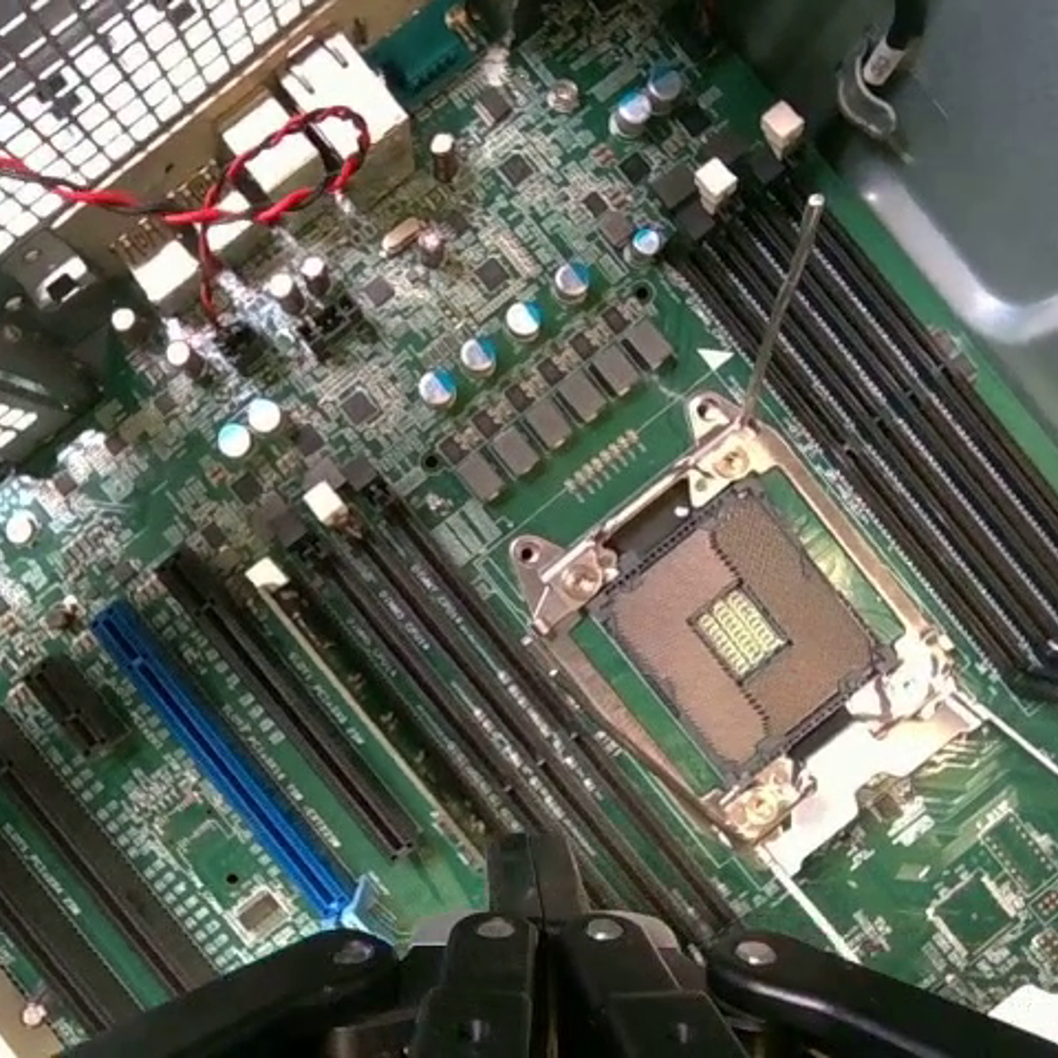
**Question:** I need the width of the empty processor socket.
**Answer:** 4.9 cm

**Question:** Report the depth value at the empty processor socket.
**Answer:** 21.3 cm

